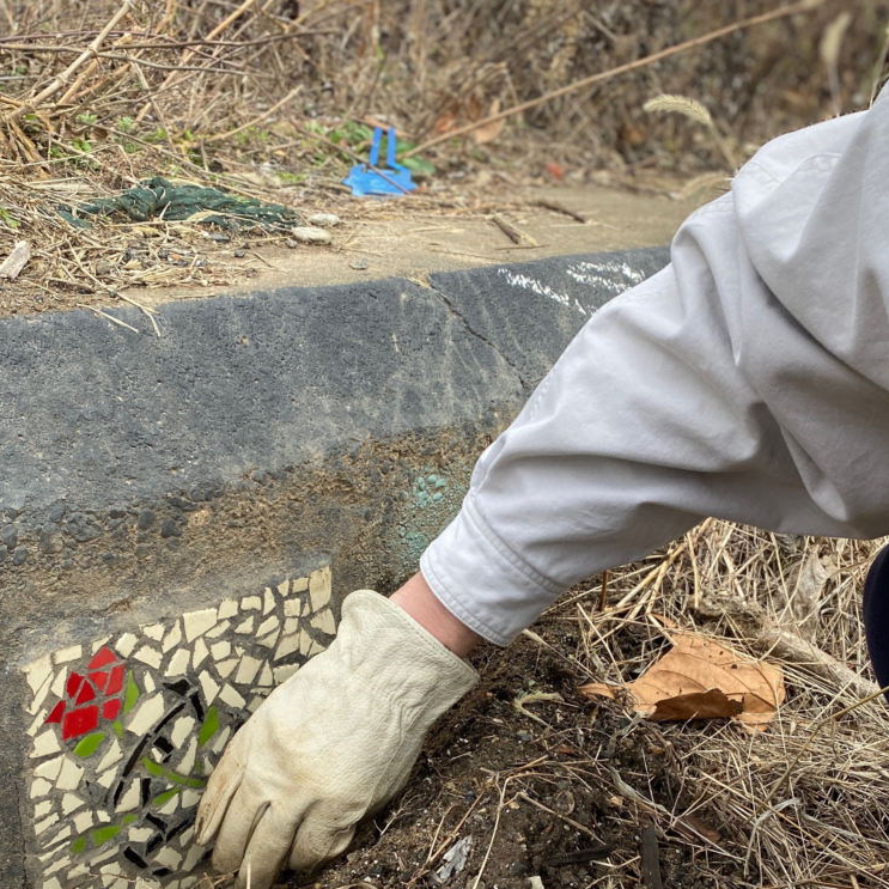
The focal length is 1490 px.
* **the blue plastic object range from camera (millimeters):** 1661
* **closer one (the white work glove, the spot at pixel [789, 312]):** spot at pixel [789, 312]
* **the spot at pixel [695, 713]/the glove cuff seen at [401, 657] farther from lens:** spot at pixel [695, 713]
* **depth to the jacket cuff seen at [485, 578] (millimeters):** 957
* **measured depth of the spot at pixel [513, 608] (millimeters):** 968
